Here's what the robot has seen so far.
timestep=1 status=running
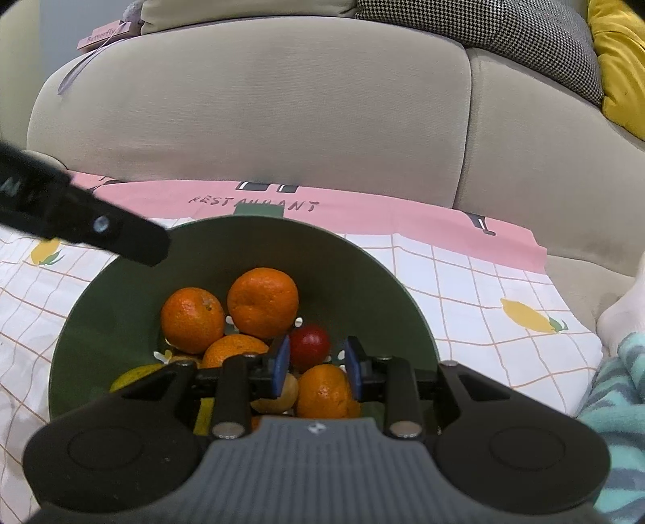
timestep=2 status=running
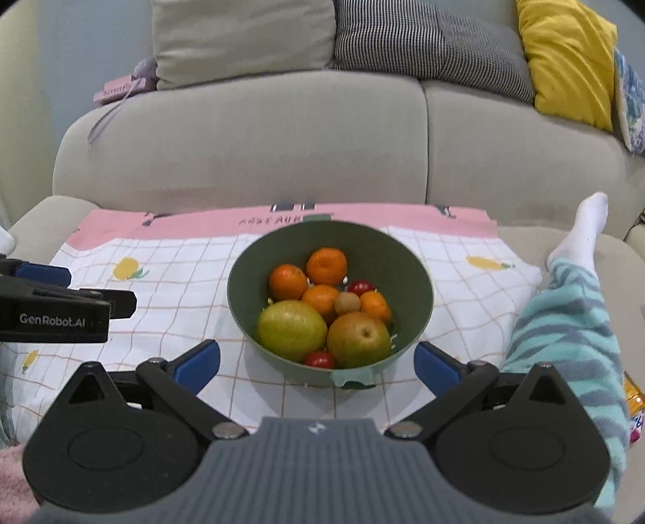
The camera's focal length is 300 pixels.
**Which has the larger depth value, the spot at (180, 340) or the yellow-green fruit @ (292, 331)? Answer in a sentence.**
Measured from the camera, the farther of the spot at (180, 340) and the yellow-green fruit @ (292, 331) is the spot at (180, 340).

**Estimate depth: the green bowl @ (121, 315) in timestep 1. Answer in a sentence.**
The depth of the green bowl @ (121, 315) in timestep 1 is 16 cm.

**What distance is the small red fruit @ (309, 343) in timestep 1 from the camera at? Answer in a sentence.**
The depth of the small red fruit @ (309, 343) in timestep 1 is 18 cm.

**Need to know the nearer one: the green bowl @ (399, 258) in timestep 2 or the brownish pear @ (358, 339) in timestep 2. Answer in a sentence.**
Between the green bowl @ (399, 258) in timestep 2 and the brownish pear @ (358, 339) in timestep 2, the one more in the foreground is the brownish pear.

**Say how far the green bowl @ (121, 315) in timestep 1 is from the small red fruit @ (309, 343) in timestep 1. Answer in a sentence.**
The green bowl @ (121, 315) in timestep 1 and the small red fruit @ (309, 343) in timestep 1 sit about 12 cm from each other.

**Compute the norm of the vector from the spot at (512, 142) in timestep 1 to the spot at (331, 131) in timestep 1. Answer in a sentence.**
The straight-line distance between the spot at (512, 142) in timestep 1 and the spot at (331, 131) in timestep 1 is 27 cm.

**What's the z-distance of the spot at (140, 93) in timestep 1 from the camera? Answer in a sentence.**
Relative to the camera, the spot at (140, 93) in timestep 1 sits at a depth of 38 cm.

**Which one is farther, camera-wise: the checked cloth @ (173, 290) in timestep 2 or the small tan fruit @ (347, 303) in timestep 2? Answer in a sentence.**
Out of the checked cloth @ (173, 290) in timestep 2 and the small tan fruit @ (347, 303) in timestep 2, the one further from the camera is the checked cloth.

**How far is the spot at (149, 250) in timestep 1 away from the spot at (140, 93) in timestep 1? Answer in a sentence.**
The estimated distance from the spot at (140, 93) in timestep 1 to the spot at (149, 250) in timestep 1 is 46 cm.

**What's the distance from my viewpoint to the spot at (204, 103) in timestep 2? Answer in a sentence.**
From the lens, the spot at (204, 103) in timestep 2 is about 53 cm away.

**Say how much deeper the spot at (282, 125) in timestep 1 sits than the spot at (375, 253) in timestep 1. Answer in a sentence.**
The range offset of the spot at (282, 125) in timestep 1 beyond the spot at (375, 253) in timestep 1 is 9 cm.

